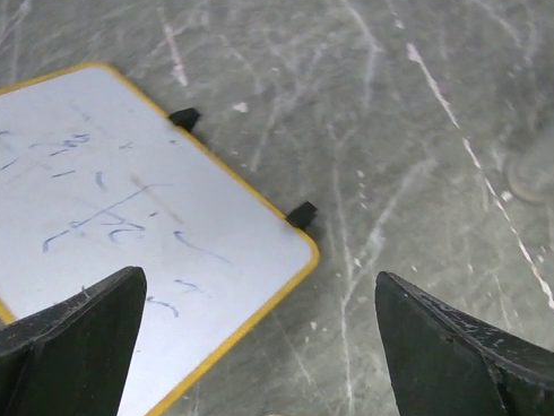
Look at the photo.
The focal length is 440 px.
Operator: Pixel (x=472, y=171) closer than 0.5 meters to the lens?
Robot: yes
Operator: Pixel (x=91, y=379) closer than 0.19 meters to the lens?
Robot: yes
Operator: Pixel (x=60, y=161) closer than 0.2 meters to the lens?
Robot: no
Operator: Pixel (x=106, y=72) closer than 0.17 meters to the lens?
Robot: no
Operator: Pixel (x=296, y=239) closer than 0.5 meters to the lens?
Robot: yes
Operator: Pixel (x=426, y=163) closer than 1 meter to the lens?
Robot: yes
